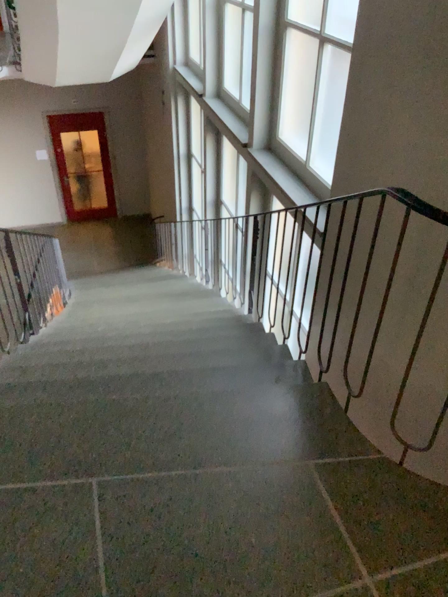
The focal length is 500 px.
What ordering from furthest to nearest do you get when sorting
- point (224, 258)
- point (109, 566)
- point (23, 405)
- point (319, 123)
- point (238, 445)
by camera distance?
point (224, 258) → point (319, 123) → point (23, 405) → point (238, 445) → point (109, 566)

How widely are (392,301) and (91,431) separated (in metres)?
1.41

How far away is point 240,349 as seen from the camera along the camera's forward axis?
279 centimetres

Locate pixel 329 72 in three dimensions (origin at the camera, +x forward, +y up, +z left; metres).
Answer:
(3.13, 1.38, -0.66)

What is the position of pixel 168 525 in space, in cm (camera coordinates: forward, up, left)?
(155, -72, 17)

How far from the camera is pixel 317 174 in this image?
3490mm

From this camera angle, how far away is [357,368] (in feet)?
8.71

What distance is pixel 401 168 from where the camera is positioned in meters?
2.13

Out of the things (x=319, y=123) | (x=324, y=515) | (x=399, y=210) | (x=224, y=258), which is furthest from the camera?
(x=224, y=258)

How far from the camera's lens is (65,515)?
61.7 inches

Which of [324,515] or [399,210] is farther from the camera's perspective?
[399,210]

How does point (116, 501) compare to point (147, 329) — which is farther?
point (147, 329)

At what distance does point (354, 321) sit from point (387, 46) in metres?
1.20

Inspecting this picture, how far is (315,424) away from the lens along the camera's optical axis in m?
1.89

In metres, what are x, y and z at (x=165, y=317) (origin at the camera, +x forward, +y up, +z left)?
(3.98, -0.20, 0.46)

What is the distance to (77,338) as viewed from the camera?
3344mm

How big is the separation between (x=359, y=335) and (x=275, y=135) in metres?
2.05

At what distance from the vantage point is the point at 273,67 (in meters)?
3.81

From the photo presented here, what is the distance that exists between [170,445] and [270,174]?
8.78ft

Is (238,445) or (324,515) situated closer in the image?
(324,515)

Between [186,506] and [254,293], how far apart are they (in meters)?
2.22

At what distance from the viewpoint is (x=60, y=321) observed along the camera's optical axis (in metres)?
3.98

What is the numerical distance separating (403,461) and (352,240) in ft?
3.58
